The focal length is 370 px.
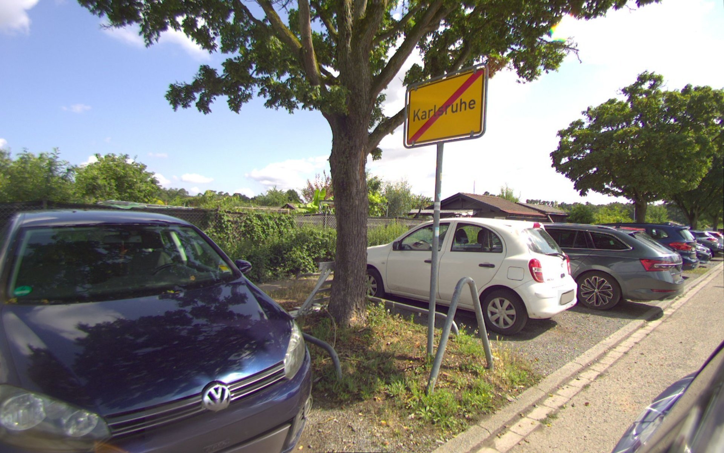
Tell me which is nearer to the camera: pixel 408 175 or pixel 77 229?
pixel 77 229

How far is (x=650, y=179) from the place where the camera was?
12.6 meters

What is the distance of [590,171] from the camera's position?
1517cm

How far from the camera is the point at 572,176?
48.7ft

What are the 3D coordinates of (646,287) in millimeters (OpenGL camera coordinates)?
(4831, -1042, -6245)

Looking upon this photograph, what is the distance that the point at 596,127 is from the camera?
14.6 meters

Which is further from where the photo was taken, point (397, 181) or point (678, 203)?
point (678, 203)

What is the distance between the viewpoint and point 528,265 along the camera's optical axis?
16.0ft

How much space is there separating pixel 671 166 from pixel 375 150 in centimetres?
1610

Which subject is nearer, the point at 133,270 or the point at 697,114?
the point at 133,270

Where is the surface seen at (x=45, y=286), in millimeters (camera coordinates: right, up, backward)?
(-2598, -515, -3115)

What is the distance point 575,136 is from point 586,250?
10393 mm

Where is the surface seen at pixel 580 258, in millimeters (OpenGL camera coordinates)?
(4071, -631, -6828)

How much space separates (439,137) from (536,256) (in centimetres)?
222

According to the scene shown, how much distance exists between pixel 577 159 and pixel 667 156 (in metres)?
2.62

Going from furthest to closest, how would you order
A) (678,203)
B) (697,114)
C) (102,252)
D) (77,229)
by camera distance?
(678,203) → (697,114) → (102,252) → (77,229)

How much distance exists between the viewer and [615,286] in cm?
651

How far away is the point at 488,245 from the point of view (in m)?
6.32

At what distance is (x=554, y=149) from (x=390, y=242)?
12101 mm

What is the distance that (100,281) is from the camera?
3.94 metres

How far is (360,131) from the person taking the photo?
4.48 m

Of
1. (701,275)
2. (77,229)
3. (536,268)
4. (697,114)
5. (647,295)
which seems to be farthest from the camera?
(697,114)

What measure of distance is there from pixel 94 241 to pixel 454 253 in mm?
4586
